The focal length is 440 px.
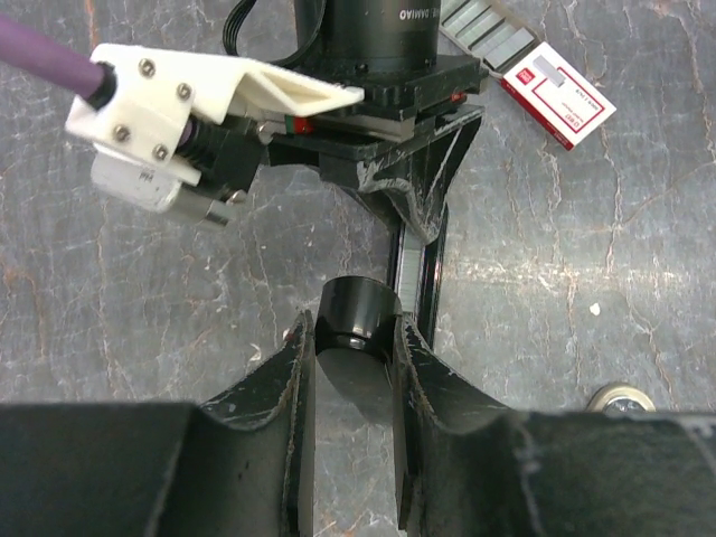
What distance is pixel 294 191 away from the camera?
313 mm

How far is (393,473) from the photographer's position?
27.8cm

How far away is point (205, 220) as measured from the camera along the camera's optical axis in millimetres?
121

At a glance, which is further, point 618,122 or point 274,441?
point 618,122

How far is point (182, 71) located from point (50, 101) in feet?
1.10

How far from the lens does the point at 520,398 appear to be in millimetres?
279

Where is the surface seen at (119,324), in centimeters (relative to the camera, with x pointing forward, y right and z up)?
(30.9, -17.4, -3.9)

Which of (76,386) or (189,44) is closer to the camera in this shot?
(76,386)

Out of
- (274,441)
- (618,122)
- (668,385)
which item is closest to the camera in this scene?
(274,441)

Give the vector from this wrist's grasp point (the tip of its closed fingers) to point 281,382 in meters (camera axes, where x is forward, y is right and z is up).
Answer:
(-0.060, -0.015, -0.003)

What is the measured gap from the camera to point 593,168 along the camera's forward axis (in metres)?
0.30

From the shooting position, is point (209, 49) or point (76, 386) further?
point (209, 49)

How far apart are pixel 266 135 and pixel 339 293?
0.180 feet

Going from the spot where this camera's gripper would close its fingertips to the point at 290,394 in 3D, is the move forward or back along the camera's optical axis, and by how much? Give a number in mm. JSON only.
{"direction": "back", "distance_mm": 66}

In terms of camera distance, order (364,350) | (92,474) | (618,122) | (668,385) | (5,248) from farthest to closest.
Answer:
(5,248) > (618,122) > (668,385) > (364,350) > (92,474)

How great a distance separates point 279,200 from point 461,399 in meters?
0.26

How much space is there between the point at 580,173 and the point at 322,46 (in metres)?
0.21

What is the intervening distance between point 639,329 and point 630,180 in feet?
0.33

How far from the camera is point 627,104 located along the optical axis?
0.989ft

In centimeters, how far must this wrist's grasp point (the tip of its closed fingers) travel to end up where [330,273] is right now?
15.5

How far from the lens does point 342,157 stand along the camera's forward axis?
0.483 ft

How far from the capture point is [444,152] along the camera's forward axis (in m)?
0.21

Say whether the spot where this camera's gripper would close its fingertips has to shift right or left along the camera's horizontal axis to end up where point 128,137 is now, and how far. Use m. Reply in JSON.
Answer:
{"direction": "left", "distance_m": 0.044}

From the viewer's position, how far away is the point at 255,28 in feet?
1.10

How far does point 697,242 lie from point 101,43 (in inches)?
18.18

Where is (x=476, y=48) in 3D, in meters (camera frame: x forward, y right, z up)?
(0.315, 0.080, 0.160)

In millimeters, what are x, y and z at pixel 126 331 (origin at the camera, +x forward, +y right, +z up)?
(308, -168, -44)
